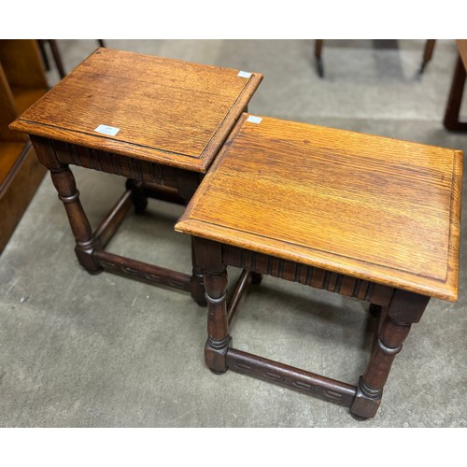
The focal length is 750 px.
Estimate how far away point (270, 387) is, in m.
1.402
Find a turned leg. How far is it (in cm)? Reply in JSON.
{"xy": [214, 303], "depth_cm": 127.1}
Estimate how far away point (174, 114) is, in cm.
131.1
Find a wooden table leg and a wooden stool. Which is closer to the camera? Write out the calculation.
Wooden table leg: pixel (70, 205), depth ≈ 145.9 cm
Wooden stool: pixel (327, 237), depth ≈ 111.2 cm
Comparison: 111.2 < 145.9
Closer: wooden stool
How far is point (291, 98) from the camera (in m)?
2.162
